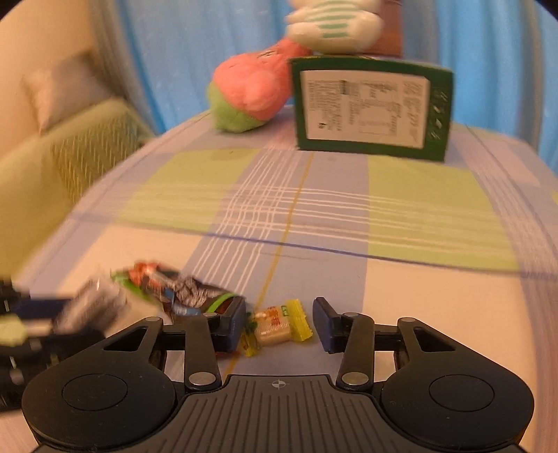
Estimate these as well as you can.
Where along the depth axis is the sofa at (62, 153), counting from the camera? I need it in cm. Digits only. Answer: 74.0
How much distance separates the camera from pixel (218, 148)? I need it in cm. Digits only. Answer: 37.5
Give me the range from the camera to the snack bag at (181, 289). I need it in cm. Digits only. Answer: 16.6
Can you tell if pixel (345, 171) is more than 20 centimetres away from the camera? Answer: yes
Depth ordering question: pixel (315, 42) in front of the small yellow candy packet at (275, 325) relative to the camera? Answer: no
Distance of the sofa at (62, 153) relative to the small yellow candy packet at (275, 325)? I need it in cm. Digits only. Answer: 112.1
